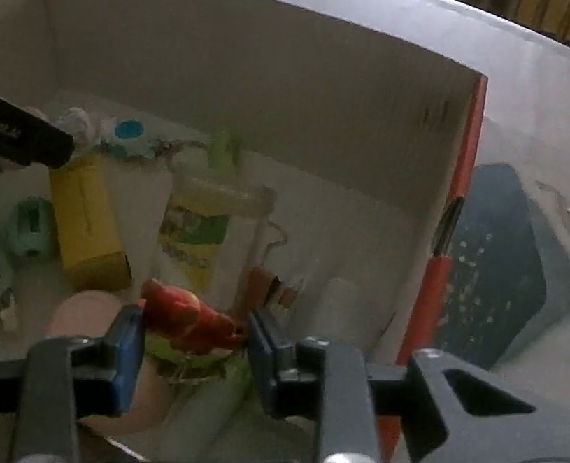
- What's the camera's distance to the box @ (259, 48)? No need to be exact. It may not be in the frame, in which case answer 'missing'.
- Looks like 27 cm.
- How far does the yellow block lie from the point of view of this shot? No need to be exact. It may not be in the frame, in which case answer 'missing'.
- About 25 cm.
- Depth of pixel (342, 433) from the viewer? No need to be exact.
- 7 cm from the camera.
